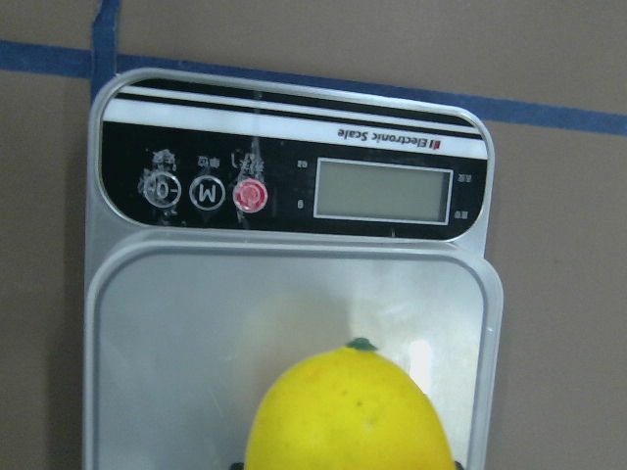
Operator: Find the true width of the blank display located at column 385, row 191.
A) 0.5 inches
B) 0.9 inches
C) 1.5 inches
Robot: B) 0.9 inches
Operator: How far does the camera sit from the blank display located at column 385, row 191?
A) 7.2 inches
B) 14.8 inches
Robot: A) 7.2 inches
